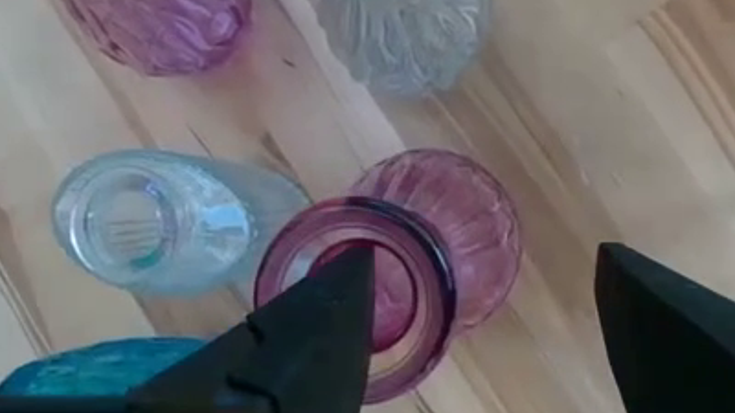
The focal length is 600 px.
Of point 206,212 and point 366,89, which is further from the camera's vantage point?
point 366,89

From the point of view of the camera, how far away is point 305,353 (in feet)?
0.229

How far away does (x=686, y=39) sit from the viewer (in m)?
0.221

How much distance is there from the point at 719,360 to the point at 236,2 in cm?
19.9

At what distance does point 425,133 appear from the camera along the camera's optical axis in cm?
24.3

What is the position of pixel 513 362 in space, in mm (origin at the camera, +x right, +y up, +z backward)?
(59, -62, -238)

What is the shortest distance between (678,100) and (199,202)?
18.2 cm

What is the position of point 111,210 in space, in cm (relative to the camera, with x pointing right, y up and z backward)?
(-7.6, -0.1, -18.6)

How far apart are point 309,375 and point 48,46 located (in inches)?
10.20

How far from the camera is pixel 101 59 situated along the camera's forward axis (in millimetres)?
270

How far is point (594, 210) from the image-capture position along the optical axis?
9.06 inches

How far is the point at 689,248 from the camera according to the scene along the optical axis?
0.223m

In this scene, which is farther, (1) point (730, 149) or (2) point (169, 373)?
(1) point (730, 149)

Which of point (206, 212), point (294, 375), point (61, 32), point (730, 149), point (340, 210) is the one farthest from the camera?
point (61, 32)

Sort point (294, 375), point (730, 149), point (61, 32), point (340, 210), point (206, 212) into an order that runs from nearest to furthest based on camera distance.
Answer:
point (294, 375) → point (340, 210) → point (206, 212) → point (730, 149) → point (61, 32)

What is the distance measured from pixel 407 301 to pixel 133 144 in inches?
7.32

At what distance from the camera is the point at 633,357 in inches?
3.45

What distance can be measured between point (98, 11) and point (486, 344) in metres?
0.183

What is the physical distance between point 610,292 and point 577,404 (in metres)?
0.160

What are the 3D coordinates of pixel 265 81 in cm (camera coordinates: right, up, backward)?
(-4.2, 5.3, -25.5)

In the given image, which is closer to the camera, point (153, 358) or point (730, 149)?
point (153, 358)

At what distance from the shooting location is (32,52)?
0.276 meters

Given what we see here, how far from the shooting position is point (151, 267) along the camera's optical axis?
7.28 inches
